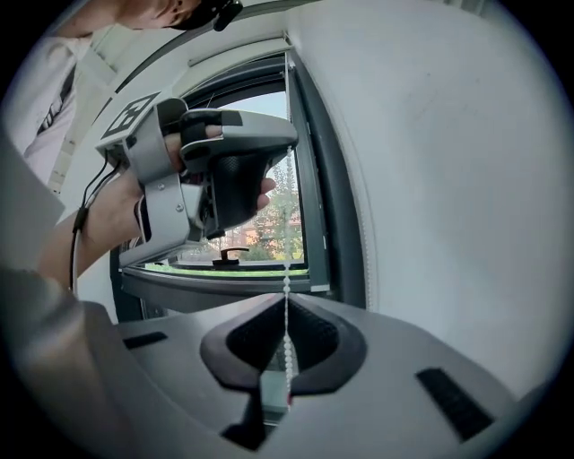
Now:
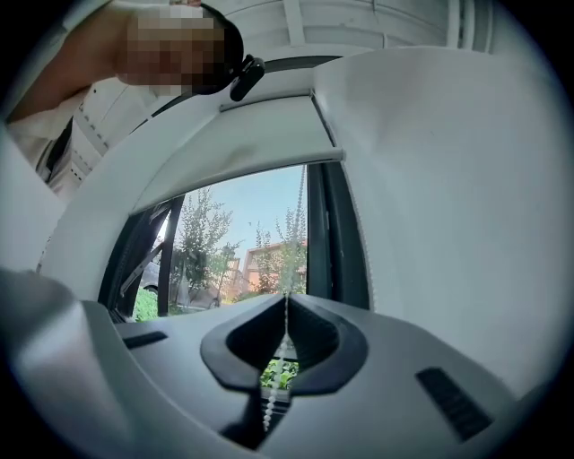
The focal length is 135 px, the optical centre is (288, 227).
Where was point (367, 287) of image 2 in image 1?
[343, 154]
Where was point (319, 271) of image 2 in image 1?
[306, 156]
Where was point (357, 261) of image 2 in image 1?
[333, 139]
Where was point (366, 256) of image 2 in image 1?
[339, 134]
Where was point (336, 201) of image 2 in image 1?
[313, 107]
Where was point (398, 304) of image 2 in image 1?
[360, 135]
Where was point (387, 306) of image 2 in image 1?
[356, 146]
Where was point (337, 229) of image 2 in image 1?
[316, 123]
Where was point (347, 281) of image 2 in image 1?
[327, 151]
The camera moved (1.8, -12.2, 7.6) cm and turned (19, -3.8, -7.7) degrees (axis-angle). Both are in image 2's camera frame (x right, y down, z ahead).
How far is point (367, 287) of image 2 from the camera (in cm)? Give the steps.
Match in image 1: (343, 154)
Lens distortion: too large to triangulate
Depth by eye ≈ 16.2 cm
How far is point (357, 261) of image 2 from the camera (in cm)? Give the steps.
Match in image 1: (333, 139)
Lens distortion: too large to triangulate
Depth by eye ≈ 18.3 cm
